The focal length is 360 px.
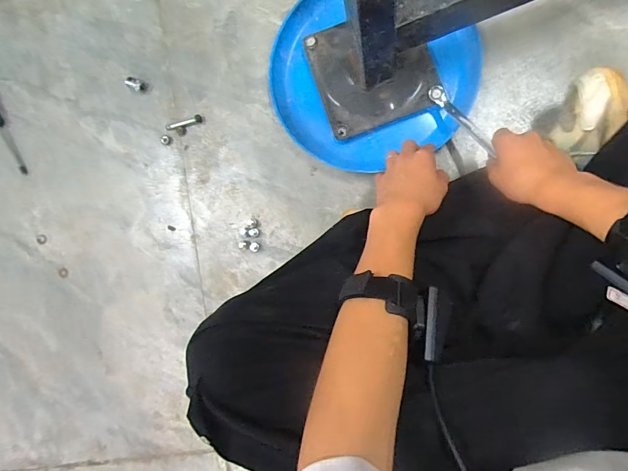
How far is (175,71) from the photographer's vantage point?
23.70 inches

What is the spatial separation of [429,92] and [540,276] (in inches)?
11.24

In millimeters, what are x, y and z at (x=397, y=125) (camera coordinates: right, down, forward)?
(122, -159, 518)

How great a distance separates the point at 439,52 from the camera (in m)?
0.512

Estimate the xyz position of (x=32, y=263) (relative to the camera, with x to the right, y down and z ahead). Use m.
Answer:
(-0.482, 0.049, 0.658)

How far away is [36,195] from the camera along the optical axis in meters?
0.652

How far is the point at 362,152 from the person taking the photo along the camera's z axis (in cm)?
52.1

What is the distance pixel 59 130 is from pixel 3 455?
0.580 metres

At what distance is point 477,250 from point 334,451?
0.818ft

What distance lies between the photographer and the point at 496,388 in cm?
32.2

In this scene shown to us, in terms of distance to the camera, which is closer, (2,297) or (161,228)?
(161,228)

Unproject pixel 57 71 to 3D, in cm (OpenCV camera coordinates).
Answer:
(-43.6, -28.0, 64.9)

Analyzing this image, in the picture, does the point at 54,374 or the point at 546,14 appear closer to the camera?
the point at 546,14

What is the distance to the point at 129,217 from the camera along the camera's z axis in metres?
0.613

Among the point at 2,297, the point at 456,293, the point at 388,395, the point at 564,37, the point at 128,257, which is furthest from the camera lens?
the point at 2,297

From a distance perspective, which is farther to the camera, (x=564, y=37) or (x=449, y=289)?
(x=564, y=37)

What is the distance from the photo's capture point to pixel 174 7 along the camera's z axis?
1.992ft

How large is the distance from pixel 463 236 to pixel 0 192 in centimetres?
75.4

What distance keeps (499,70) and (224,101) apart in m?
0.412

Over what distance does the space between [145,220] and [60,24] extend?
0.374 meters

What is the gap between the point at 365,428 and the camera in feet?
0.808

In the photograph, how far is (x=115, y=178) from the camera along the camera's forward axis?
0.614 metres

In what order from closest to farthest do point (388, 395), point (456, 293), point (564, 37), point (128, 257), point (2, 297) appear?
point (388, 395) < point (456, 293) < point (564, 37) < point (128, 257) < point (2, 297)
